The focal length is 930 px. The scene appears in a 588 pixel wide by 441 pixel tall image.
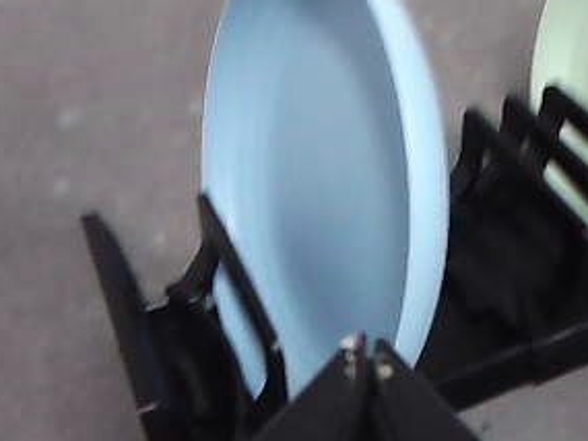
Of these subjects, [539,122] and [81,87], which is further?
[81,87]

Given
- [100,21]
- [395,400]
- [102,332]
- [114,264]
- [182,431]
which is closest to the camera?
[395,400]

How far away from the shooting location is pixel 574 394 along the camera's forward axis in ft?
1.38

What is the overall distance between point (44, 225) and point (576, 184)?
0.30 metres

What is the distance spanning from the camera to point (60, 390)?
1.494 feet

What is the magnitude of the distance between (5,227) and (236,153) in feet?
0.55

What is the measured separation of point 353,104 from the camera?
378 mm

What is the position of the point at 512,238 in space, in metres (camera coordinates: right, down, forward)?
(0.110, 0.009, 0.466)

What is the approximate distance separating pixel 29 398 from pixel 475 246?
22.6 centimetres

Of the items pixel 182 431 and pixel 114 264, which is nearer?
pixel 182 431

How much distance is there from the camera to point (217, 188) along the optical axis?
0.46 meters

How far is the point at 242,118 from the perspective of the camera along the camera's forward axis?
0.46m

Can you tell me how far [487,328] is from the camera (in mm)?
442

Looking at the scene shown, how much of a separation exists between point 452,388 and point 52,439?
0.591ft

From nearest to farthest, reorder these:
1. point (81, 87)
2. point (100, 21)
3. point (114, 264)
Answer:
1. point (114, 264)
2. point (81, 87)
3. point (100, 21)

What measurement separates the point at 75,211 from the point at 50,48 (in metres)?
0.20

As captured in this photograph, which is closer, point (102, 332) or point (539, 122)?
point (539, 122)

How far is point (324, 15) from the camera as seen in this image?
39.2 cm

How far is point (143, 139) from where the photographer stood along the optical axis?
0.61m

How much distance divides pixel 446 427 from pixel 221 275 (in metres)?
0.36

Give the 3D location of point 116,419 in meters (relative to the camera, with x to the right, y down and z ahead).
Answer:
(-0.080, 0.090, 0.439)

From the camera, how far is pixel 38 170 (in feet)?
1.95

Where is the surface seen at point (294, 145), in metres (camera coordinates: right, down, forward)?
(0.000, -0.035, 0.431)
